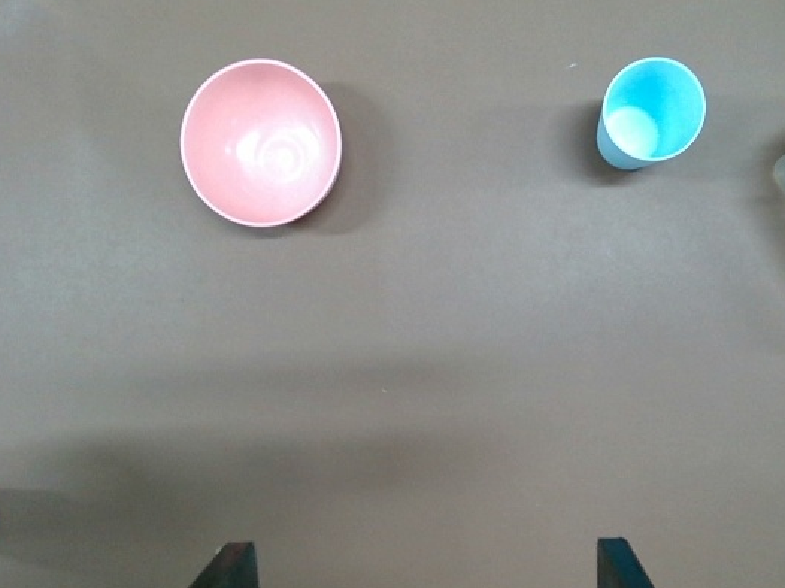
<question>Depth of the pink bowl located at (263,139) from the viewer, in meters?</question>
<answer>0.51 metres</answer>
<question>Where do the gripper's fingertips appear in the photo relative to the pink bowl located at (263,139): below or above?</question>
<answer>below</answer>
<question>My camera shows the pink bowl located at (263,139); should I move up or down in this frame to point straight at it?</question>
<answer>up</answer>
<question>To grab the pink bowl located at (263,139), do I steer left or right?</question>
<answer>left</answer>
